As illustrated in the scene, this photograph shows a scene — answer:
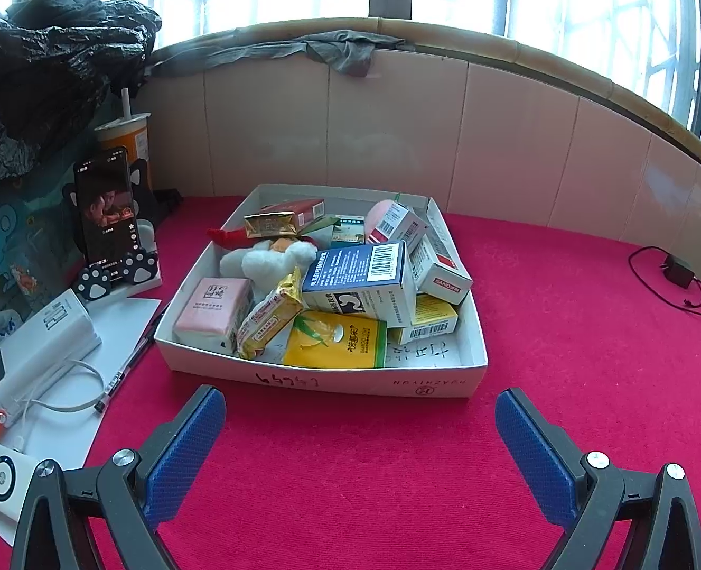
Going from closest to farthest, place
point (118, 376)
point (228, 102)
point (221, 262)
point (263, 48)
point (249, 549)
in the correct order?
point (249, 549)
point (118, 376)
point (221, 262)
point (263, 48)
point (228, 102)

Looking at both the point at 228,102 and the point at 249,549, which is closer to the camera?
the point at 249,549

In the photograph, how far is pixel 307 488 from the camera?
17.5 centimetres

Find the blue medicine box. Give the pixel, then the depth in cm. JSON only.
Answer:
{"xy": [359, 279], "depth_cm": 24.0}

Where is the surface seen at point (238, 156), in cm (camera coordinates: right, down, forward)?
(-18.1, -20.8, 47.6)

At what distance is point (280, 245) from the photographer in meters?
0.282

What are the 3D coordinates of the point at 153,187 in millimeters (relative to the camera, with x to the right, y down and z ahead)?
(-364, -184, 506)

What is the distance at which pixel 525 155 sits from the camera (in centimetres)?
44.2

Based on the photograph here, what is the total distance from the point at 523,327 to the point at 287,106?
43.1 centimetres

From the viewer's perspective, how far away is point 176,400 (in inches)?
8.52

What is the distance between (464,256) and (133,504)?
0.416 meters

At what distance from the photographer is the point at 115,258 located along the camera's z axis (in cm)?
29.7

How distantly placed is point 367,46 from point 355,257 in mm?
332

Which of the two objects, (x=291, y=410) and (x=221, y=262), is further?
(x=221, y=262)

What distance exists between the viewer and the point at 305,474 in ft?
0.601

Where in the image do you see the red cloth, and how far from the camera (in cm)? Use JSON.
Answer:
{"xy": [364, 512], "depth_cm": 16.4}

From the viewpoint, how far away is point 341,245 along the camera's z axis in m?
0.356

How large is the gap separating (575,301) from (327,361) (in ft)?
1.057

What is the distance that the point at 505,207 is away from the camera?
0.498m

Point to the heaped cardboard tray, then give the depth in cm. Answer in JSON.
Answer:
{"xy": [322, 380], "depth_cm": 21.7}
